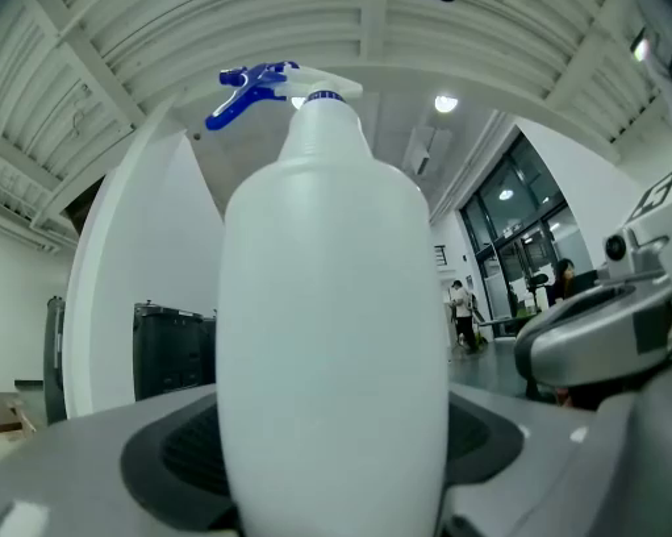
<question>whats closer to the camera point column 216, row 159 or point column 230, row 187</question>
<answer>point column 216, row 159</answer>
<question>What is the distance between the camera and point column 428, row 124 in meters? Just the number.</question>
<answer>4.44</answer>
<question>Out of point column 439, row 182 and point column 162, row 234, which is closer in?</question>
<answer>point column 162, row 234</answer>
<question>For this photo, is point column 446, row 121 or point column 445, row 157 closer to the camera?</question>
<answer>point column 446, row 121</answer>
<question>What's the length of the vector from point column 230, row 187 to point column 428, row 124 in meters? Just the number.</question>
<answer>6.11</answer>
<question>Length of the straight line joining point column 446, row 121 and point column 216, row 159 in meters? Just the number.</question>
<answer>6.31</answer>
